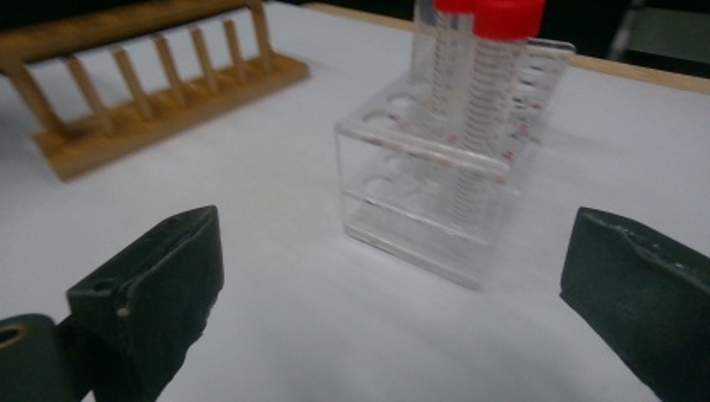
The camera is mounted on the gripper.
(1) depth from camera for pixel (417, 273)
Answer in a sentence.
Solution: It's about 0.191 metres away.
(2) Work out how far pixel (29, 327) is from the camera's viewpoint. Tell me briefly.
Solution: 0.052 metres, roughly.
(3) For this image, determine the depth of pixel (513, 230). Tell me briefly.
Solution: Depth: 0.212 metres.
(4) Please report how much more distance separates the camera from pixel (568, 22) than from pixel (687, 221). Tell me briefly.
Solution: Just about 1.670 metres.
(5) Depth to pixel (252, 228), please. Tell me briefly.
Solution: About 0.222 metres.
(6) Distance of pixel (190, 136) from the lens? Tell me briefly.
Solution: Approximately 0.309 metres.
